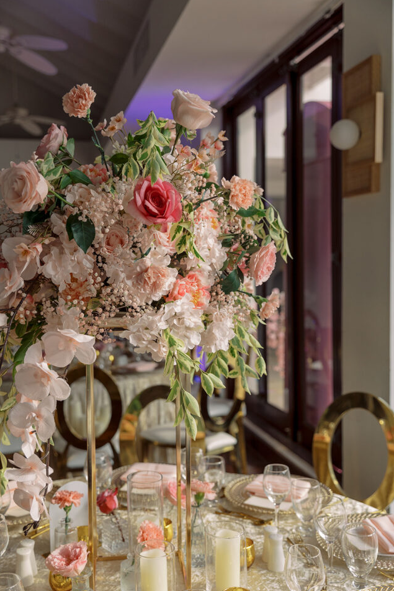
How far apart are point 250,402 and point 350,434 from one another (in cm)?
213

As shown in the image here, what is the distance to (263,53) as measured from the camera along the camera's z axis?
13.3 feet

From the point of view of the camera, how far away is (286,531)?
1.53 meters

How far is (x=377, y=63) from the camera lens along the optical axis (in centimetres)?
232

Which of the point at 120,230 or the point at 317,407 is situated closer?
the point at 120,230

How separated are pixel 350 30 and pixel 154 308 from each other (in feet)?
6.85

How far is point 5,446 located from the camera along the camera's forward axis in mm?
2865

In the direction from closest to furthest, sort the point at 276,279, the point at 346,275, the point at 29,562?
1. the point at 29,562
2. the point at 346,275
3. the point at 276,279

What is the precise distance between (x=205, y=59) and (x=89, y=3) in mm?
2006

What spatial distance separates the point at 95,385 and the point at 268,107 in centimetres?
245

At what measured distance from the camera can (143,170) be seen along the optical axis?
0.99 m

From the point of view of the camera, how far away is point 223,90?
4.97 meters

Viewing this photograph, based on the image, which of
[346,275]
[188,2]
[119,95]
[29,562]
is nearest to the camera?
[29,562]

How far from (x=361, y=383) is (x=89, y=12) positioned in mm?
4766

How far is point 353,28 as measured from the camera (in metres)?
2.54

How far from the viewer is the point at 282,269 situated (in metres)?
4.05

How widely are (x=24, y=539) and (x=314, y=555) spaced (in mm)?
789

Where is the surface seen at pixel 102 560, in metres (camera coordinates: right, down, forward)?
(-0.22, 0.62, 1.35)

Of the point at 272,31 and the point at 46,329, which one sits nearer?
the point at 46,329

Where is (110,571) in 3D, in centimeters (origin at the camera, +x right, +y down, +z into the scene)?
(-20, 63, 132)

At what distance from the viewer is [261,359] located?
45.5 inches

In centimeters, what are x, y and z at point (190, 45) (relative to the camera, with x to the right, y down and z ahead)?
(-4, -165, 382)

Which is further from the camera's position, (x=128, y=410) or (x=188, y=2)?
(x=188, y=2)
